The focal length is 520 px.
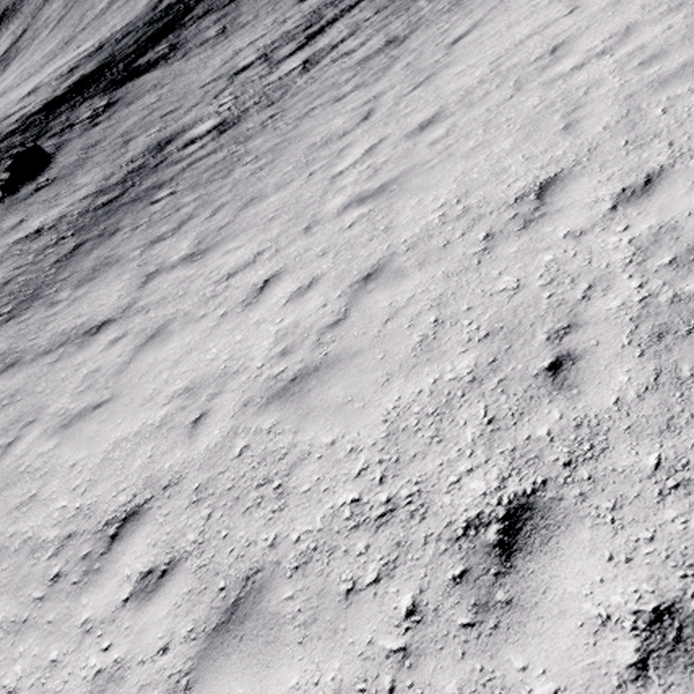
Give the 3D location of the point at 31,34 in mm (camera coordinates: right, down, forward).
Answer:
(-33711, -32744, 60490)

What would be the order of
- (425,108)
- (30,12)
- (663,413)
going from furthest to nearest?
(30,12), (425,108), (663,413)

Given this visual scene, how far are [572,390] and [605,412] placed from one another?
1.05ft

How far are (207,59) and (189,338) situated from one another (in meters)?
19.8

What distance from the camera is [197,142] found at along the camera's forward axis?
56.9ft

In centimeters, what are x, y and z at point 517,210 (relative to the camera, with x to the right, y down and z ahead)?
(193, -149, 609)

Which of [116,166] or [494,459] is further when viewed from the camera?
[116,166]

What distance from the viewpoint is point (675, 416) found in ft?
10.8

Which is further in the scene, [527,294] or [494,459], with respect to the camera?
[527,294]

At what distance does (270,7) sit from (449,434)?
2489 centimetres

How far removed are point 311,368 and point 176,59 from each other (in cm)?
2479

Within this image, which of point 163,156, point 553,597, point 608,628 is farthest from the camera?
point 163,156

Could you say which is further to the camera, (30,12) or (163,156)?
(30,12)

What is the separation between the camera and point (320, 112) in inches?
545

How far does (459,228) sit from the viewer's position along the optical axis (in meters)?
6.46

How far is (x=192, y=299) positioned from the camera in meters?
9.11

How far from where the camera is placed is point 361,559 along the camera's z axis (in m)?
3.61

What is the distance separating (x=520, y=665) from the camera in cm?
263

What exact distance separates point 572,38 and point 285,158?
20.5ft

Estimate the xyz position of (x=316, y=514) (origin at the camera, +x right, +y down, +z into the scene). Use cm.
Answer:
(-25, 140, 416)

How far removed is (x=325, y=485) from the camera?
436cm

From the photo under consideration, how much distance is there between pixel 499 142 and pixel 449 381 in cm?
454

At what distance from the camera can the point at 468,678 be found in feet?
8.84
